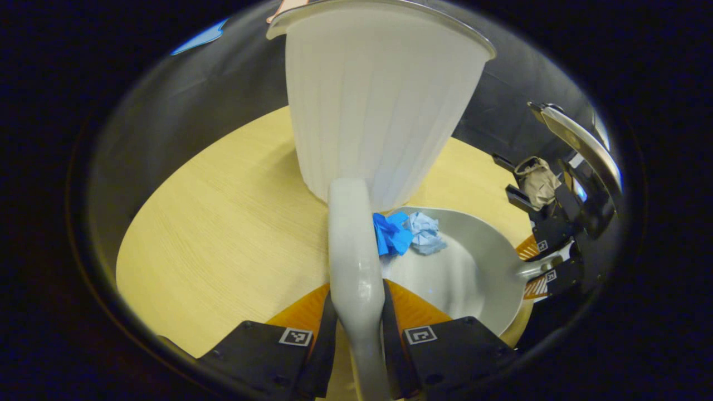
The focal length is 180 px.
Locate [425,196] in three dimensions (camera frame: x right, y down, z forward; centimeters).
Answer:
(12.3, -1.1, 30.2)

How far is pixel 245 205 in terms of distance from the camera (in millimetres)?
237

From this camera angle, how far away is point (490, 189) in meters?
0.361

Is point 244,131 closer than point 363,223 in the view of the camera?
No

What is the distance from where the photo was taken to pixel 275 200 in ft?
0.818

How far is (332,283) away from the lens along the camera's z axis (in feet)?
0.369

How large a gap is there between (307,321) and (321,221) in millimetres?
166

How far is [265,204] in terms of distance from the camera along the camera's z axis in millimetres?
243

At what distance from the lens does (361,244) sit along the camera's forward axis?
0.125 m

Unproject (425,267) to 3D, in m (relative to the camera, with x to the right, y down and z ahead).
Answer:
(0.085, 0.091, 0.196)

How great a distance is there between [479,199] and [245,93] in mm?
598

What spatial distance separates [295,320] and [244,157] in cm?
34.5

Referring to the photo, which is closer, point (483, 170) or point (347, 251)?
point (347, 251)

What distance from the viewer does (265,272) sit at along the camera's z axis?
0.182m

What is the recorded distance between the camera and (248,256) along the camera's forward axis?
0.191 m

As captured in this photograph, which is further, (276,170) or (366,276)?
(276,170)

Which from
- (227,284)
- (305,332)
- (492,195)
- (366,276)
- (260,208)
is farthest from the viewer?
(492,195)

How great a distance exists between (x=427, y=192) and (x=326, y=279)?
24.0 centimetres

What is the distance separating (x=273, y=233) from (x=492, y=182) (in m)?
0.521

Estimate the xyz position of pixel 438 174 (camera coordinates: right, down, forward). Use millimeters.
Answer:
(176, -68, 352)

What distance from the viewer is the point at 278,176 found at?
0.921ft

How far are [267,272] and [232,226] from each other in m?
0.097

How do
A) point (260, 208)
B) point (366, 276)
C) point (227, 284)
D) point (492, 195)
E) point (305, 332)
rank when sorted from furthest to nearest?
point (492, 195) > point (260, 208) > point (227, 284) > point (366, 276) > point (305, 332)
